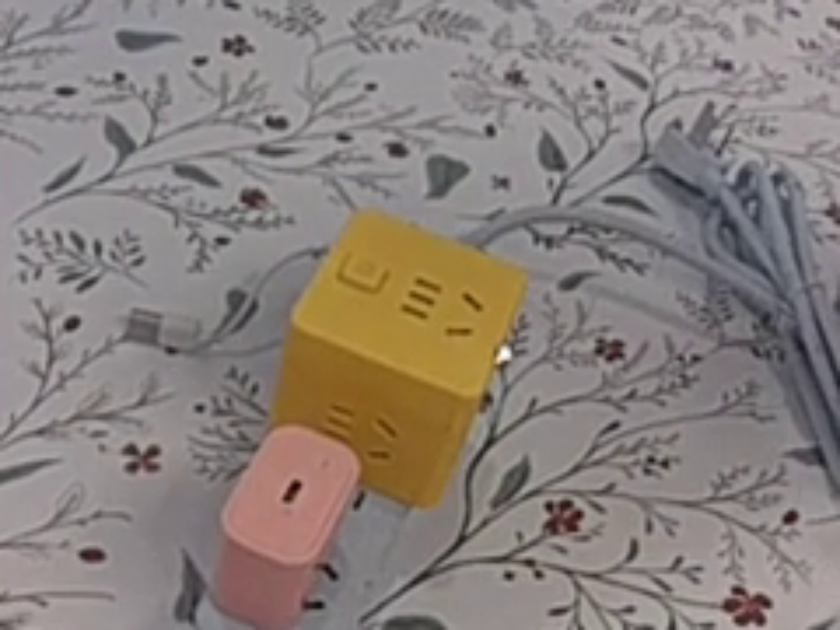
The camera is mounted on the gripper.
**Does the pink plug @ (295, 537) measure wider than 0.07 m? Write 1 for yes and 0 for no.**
0

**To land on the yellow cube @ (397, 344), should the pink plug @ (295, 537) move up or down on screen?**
Up

